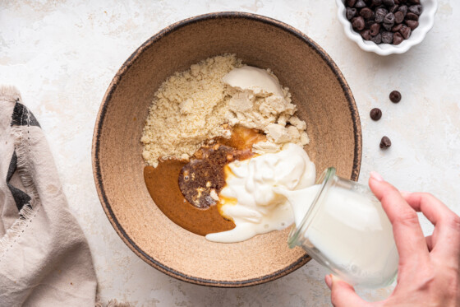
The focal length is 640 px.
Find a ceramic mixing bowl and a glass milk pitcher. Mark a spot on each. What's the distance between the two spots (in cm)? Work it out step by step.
Ceramic mixing bowl: pixel (131, 116), depth ≈ 58.9 cm
Glass milk pitcher: pixel (348, 233), depth ≈ 45.0 cm
Difference in the image plane ≈ 19.6 cm
Depth difference = 58.9 − 45.0 = 13.9 cm
Total distance = √(difference in the image plane² + depth difference²) = √(19.6² + 13.9²) = 24.0 cm
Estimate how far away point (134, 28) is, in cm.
60.3
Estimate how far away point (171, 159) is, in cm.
61.3
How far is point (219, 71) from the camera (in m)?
0.603
